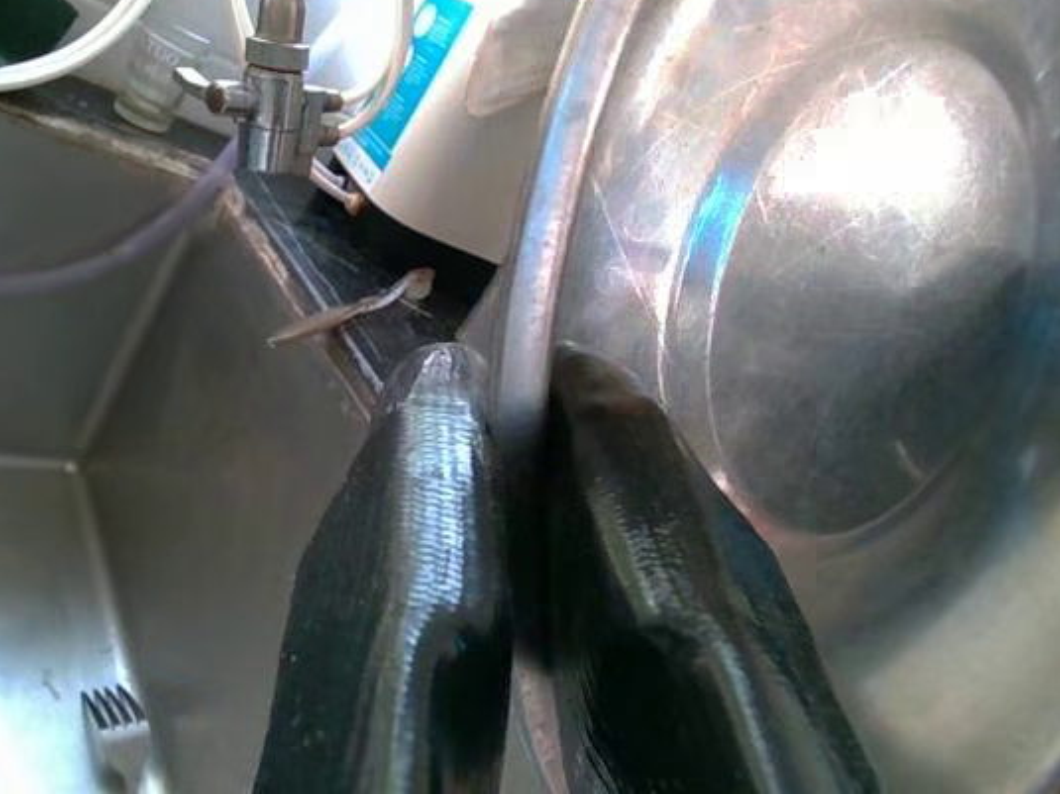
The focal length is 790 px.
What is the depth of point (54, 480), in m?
0.510
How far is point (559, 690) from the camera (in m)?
0.070
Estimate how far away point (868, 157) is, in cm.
13.2
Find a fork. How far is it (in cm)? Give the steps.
Location: (115, 723)
Opposite edges: (89, 746), (149, 734)
Size in the image = √((149 - 89)² + (746 - 734)²) = 61 px
Physical size ≈ 2.8 cm
Depth = focal length · physical size / size in the image = 790 · 2.8 / 61 = 36.3 cm
